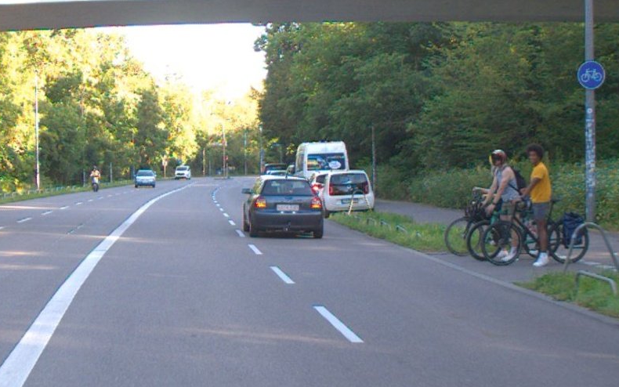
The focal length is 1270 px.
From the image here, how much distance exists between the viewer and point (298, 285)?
17.1 metres

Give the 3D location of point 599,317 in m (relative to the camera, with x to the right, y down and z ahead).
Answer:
(3.11, 1.27, 14.07)

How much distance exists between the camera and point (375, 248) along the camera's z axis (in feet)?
83.6

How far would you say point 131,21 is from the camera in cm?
3264

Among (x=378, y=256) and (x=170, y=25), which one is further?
(x=170, y=25)

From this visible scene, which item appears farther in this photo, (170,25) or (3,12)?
(170,25)

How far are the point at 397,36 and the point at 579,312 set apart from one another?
141 feet

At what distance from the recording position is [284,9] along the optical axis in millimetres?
32618

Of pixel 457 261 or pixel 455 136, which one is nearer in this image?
pixel 457 261

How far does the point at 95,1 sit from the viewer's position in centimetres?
3105

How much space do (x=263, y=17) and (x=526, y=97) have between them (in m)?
14.0

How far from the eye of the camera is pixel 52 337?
1131cm

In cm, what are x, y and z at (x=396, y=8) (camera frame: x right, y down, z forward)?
(223, -460, 3319)

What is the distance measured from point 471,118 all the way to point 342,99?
9.97m

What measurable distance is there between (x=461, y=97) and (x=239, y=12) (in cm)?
1335

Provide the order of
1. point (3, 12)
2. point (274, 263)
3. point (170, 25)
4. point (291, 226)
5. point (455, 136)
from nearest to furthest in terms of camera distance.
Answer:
point (274, 263), point (291, 226), point (3, 12), point (170, 25), point (455, 136)

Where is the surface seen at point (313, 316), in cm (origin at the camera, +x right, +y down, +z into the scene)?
(4, 124, 1344)

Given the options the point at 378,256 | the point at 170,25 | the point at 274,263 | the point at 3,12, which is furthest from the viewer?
the point at 170,25

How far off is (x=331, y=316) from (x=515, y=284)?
5081 mm

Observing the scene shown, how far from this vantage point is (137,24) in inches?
1313

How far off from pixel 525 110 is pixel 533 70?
131 cm

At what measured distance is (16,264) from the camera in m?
19.3

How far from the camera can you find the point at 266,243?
88.1ft
